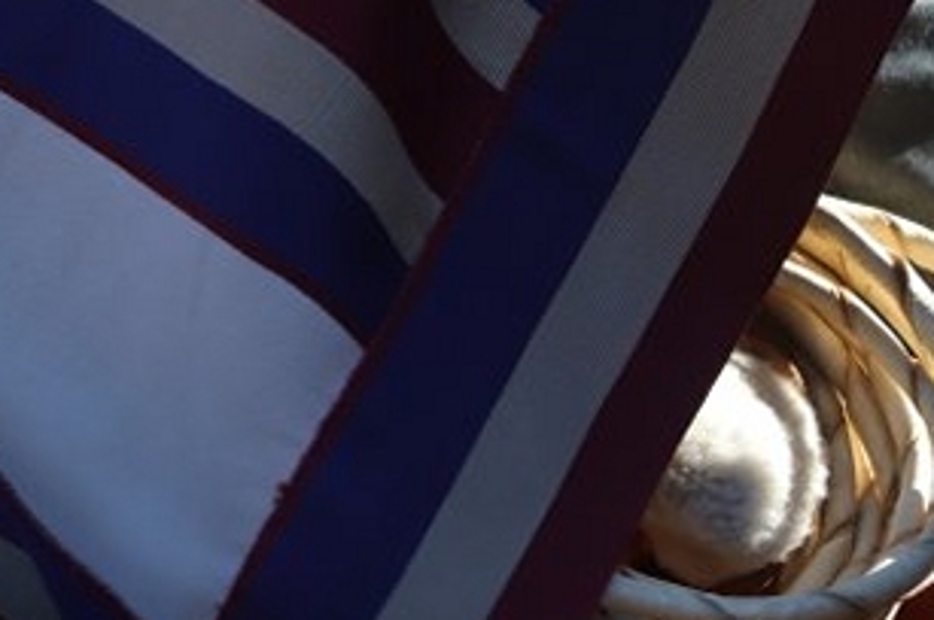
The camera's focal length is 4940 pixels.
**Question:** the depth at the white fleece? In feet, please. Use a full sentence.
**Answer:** Along the camera's viewing axis, the white fleece is 6.9 ft out.

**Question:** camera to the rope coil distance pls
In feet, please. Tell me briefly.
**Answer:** The depth at the rope coil is 6.7 ft.

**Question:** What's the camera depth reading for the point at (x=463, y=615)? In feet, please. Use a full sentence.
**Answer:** From the viewpoint of this photo, the point at (x=463, y=615) is 6.3 ft away.

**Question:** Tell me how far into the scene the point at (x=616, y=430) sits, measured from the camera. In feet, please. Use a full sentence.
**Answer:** The estimated depth of the point at (x=616, y=430) from the camera is 6.4 ft.

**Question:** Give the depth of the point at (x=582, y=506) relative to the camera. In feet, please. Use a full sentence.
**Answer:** From the viewpoint of this photo, the point at (x=582, y=506) is 6.4 ft away.

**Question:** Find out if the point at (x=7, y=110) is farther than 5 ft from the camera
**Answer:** Yes

